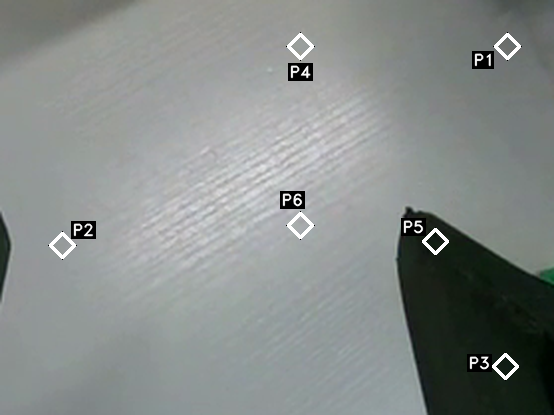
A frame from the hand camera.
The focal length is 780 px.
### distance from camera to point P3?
Around 9.6 centimetres.

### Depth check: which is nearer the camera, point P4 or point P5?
Point P5.

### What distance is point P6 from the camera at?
Around 41.5 centimetres.

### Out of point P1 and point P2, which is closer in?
Point P2.

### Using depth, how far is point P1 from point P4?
Around 12.8 centimetres.

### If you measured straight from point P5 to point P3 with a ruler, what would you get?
Around 3.4 centimetres.

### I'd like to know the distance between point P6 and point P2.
Around 12.3 centimetres.

